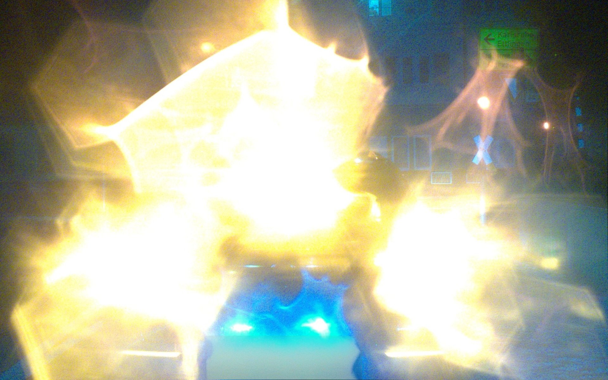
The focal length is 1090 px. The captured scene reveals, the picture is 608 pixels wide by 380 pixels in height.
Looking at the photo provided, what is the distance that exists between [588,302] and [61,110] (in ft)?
149

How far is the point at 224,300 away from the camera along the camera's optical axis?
491cm

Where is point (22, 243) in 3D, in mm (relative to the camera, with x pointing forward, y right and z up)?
(50896, -13110, -2646)

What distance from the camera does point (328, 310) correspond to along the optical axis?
4.89 m

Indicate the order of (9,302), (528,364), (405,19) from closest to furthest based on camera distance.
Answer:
(528,364), (9,302), (405,19)

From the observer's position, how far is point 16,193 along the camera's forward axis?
5098cm

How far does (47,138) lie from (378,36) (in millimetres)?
16109

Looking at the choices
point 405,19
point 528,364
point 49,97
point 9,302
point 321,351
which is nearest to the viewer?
point 321,351

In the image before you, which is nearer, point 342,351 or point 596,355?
point 342,351

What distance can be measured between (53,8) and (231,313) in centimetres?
6765

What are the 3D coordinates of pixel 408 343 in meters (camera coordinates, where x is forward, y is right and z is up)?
(4.90, 0.48, -0.71)

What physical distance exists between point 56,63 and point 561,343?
62.9 m

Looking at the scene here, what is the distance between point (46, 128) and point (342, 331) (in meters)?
47.6

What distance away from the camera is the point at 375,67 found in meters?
49.2

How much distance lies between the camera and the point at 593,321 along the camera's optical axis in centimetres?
1008

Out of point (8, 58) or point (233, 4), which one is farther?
point (8, 58)

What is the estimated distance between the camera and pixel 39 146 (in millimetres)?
50748

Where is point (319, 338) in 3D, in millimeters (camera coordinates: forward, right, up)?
(4894, 81, -684)

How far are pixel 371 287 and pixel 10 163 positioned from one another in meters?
48.5

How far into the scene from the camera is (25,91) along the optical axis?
218ft

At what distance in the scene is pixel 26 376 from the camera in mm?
8199

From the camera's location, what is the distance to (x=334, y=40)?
49549mm

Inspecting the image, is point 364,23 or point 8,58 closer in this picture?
point 364,23
